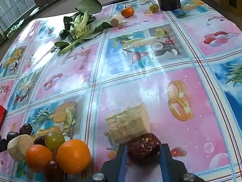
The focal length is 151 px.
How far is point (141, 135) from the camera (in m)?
0.129
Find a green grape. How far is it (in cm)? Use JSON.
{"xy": [54, 140], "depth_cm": 14.6}
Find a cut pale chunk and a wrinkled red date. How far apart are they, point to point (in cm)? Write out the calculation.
Cut pale chunk: pixel (128, 124), depth ≈ 12.8 cm
Wrinkled red date: pixel (144, 149), depth ≈ 12.2 cm
Offset across the image ≈ 2.4 cm
Depth offset = 12.8 - 12.2 = 0.6 cm
Straight-line distance = √(offset across the image² + depth offset²) = √(2.4² + 0.6²) = 2.5 cm
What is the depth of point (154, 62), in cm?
20.2
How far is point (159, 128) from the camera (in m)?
0.147
